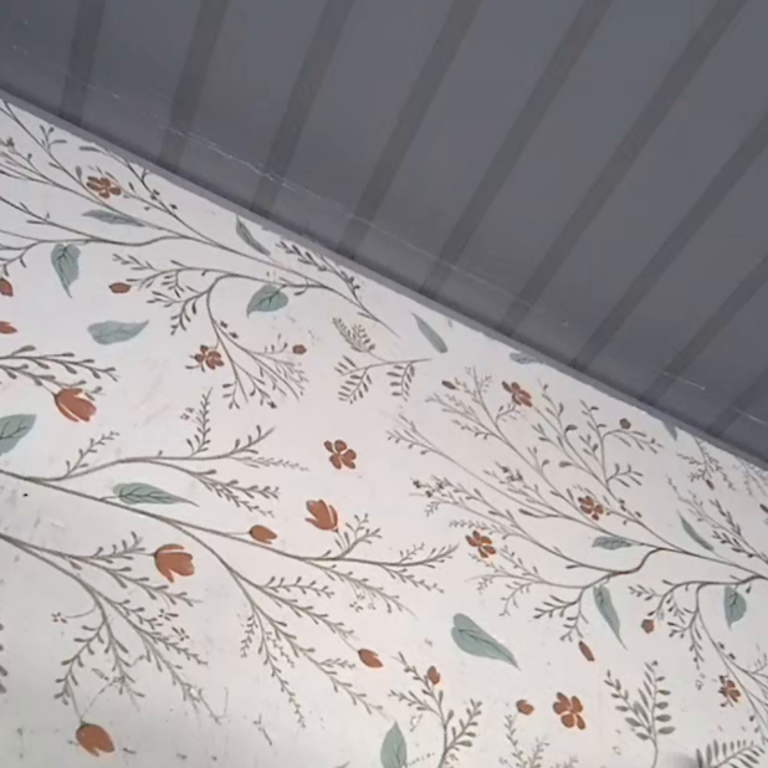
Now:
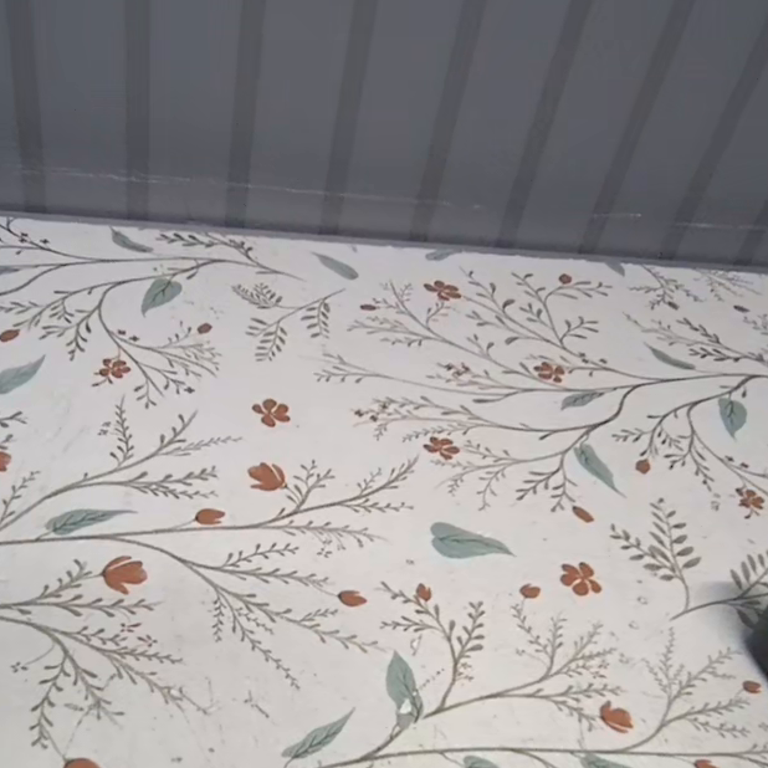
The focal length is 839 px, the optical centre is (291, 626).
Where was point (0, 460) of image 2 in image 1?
[85, 409]
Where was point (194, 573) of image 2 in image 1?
[236, 584]
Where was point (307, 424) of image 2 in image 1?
[369, 477]
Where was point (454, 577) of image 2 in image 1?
[463, 670]
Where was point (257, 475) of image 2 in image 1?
[314, 510]
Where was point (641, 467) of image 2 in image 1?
[646, 626]
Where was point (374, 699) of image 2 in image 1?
[368, 760]
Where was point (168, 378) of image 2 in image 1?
[256, 386]
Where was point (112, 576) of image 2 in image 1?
[162, 560]
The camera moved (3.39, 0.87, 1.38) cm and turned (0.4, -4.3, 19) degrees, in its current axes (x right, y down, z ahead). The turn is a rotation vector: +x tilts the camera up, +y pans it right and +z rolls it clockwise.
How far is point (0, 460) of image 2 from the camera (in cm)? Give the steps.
Match in image 1: (85, 409)
Lens distortion: small, but non-square pixels can throw off triangulation
Depth by eye ≈ 31.8 cm
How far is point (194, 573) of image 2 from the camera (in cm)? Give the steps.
Match in image 1: (236, 584)
Lens distortion: small
With the camera's turn undone = (236, 584) rotated by (-0.4, 4.3, -19) degrees = (288, 600)
Disparity in x = 288 − 194 = 94 px
Pixels from centre = 288 − 291 = -3 px
Depth = (focal length × move right − pixels from centre × move ahead) / disparity = (839 × 3.39 − (-3) × 1.38) / 94 = (2844.21 − (-4.14)) / 94 = 2848.35 / 94 = 30.3 cm
